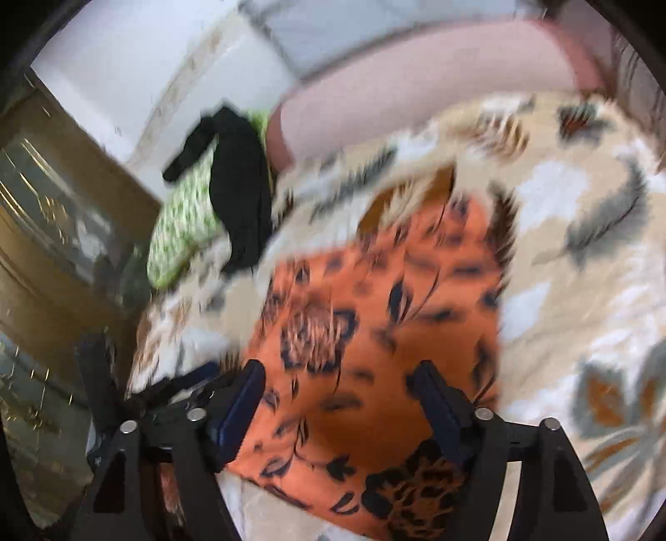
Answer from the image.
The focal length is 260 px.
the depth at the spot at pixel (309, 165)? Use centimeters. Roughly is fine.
49 cm

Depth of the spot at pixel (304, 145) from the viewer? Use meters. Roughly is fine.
0.47 m

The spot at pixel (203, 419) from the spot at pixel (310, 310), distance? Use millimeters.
167 mm

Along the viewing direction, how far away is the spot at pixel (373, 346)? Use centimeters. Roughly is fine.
18 cm

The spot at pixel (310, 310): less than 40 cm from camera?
yes

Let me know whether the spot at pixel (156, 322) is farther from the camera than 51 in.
no

